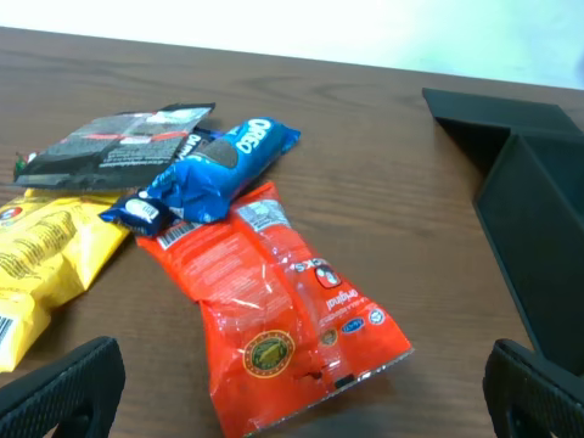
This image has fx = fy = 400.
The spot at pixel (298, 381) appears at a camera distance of 21.6 cm.
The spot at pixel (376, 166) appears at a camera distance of 39.7 cm.
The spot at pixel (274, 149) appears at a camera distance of 34.6 cm.
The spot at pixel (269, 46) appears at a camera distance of 58.0 cm.
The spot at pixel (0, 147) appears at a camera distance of 35.8 cm.
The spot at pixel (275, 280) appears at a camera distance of 22.9 cm.
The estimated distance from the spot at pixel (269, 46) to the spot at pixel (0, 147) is 37.1 cm.
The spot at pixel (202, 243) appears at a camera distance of 25.1 cm.
